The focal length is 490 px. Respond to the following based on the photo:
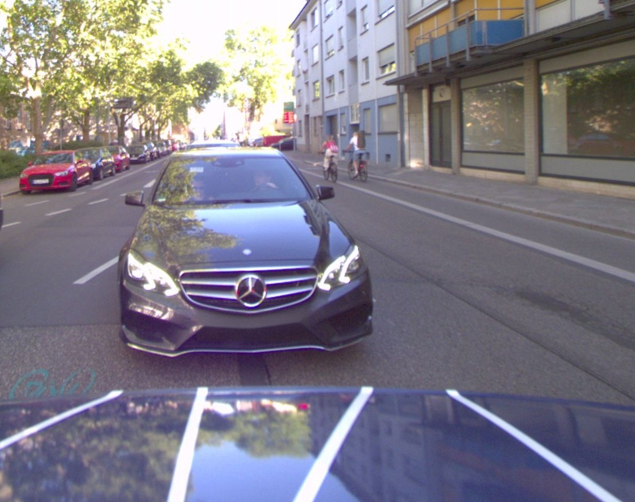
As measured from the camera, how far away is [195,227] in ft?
13.4

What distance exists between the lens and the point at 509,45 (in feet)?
44.9

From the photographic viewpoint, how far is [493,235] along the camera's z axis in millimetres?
9299

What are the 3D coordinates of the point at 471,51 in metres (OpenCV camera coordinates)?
(4.06, -5.48, 13.71)

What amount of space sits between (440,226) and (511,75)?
24.3ft

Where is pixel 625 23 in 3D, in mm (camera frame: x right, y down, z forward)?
(5321, -4110, 9485)

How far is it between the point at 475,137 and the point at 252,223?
15.5m

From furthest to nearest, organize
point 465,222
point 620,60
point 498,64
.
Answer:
point 498,64
point 620,60
point 465,222

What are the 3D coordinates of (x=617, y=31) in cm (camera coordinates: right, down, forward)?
(593, -454, 1084)

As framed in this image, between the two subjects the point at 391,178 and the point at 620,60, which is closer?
the point at 620,60

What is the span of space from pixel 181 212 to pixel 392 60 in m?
20.2

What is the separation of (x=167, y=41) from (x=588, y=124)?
2695cm

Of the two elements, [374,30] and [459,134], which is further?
[374,30]

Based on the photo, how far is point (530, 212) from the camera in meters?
11.3

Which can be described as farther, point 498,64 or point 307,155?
point 307,155

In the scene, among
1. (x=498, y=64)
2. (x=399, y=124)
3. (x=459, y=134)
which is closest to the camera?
(x=498, y=64)

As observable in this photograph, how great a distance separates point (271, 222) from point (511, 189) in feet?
38.3

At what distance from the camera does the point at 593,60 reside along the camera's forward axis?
478 inches

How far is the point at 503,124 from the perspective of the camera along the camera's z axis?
18206 millimetres

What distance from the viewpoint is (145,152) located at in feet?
109

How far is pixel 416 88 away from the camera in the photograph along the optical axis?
68.1 ft

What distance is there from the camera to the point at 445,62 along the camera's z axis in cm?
1538

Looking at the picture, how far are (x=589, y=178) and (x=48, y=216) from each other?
41.4 feet
